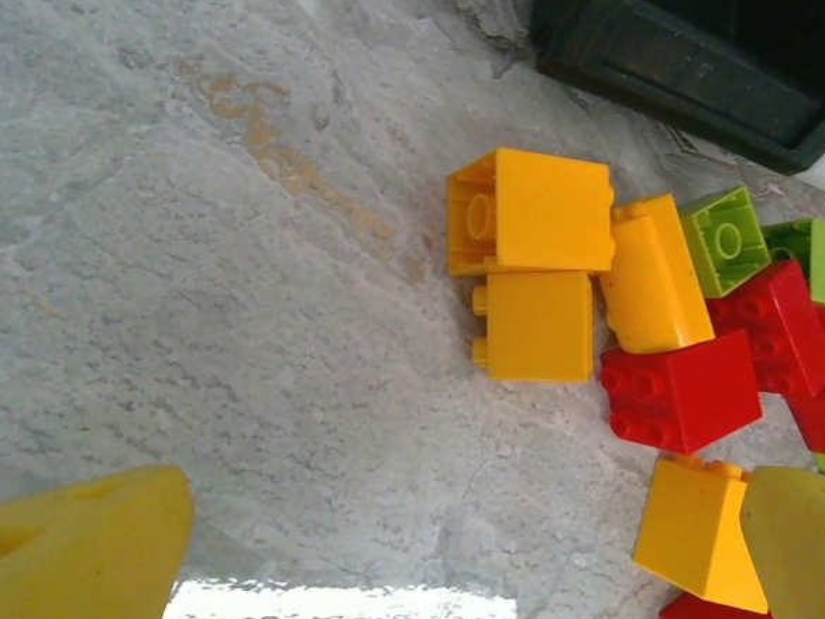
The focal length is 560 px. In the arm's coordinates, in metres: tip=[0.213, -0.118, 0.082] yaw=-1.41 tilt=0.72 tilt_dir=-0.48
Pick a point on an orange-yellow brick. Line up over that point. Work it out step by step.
Orange-yellow brick: at (650, 285)
Going straight down, the gripper lands at: (349, 439)
Gap right in the image: about 0.086 m
Gap up in the image: about 0.045 m
Image right, in the arm's axes = (cos(yaw), sin(yaw)) = (cos(-1.41), sin(-1.41)) = (0.160, -0.987)
Image up, in the arm's axes = (-sin(yaw), cos(yaw)) = (0.987, 0.160)
Move = gap right * image right + gap up * image up = 0.086 * (0.160, -0.987) + 0.045 * (0.987, 0.160) = (0.058, -0.078) m
Target = tip + move = (0.213, -0.118) + (0.058, -0.078) = (0.271, -0.196) m
Length of the move = sqrt(0.058^2 + (-0.078)^2) = 0.097 m
Lined up already (within 0.02 m)? 0.097 >= 0.02, so no
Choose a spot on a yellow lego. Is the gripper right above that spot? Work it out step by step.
Yellow lego: at (525, 210)
Going straight down, the gripper lands at: (349, 439)
Gap right in the image: about 0.038 m
Gap up in the image: about 0.063 m
Image right, in the arm's axes = (cos(yaw), sin(yaw)) = (cos(-1.41), sin(-1.41)) = (0.160, -0.987)
Image up, in the arm's axes = (-sin(yaw), cos(yaw)) = (0.987, 0.160)
Move = gap right * image right + gap up * image up = 0.038 * (0.160, -0.987) + 0.063 * (0.987, 0.160) = (0.068, -0.027) m
Target = tip + move = (0.213, -0.118) + (0.068, -0.027) = (0.281, -0.145) m
Length of the move = sqrt(0.068^2 + (-0.027)^2) = 0.073 m
Lined up (within 0.02 m)? 0.073 >= 0.02, so no
